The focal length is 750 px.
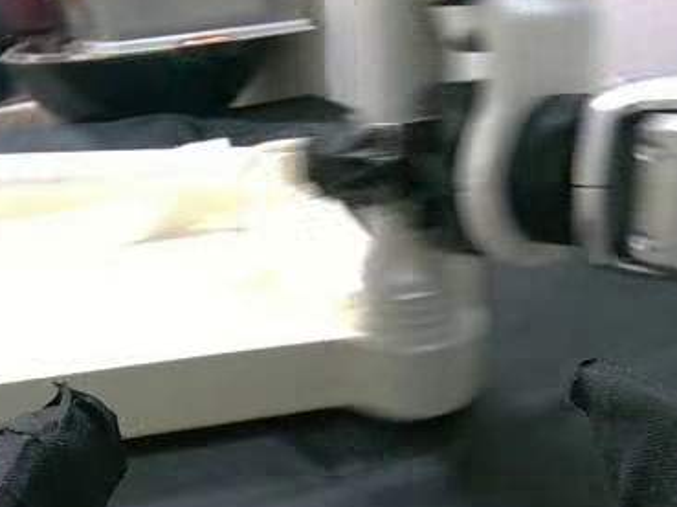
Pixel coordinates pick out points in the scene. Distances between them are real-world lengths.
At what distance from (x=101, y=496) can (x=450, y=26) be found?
0.203 metres

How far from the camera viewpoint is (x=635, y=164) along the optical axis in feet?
0.717

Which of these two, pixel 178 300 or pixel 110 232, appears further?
pixel 110 232

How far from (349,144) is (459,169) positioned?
0.140 feet

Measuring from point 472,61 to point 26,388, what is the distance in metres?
0.200

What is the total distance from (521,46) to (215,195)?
0.365 metres

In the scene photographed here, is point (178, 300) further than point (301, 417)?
Yes

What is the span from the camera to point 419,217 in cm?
27.5

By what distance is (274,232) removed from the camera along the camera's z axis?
0.507 m

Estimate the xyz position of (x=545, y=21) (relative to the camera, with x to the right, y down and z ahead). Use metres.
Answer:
(0.062, -0.069, 0.237)

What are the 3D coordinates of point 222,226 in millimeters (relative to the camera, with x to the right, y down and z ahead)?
(-83, -18, 546)

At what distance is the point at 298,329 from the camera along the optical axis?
1.022ft

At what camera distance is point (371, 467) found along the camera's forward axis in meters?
0.284

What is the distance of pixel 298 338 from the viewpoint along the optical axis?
301mm

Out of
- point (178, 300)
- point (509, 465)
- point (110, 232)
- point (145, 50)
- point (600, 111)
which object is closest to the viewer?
point (600, 111)

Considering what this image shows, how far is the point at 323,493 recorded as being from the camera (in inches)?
10.71

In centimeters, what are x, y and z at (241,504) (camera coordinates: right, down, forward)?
(-3.5, 9.2, 26.7)

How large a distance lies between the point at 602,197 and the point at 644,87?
0.032m

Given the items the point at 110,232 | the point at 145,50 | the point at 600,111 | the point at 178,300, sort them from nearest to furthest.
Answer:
the point at 600,111 < the point at 178,300 < the point at 110,232 < the point at 145,50

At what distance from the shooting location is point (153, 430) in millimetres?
298

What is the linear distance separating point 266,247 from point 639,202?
290mm

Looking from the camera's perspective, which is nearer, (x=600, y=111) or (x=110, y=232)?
(x=600, y=111)

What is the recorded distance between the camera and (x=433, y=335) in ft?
0.967
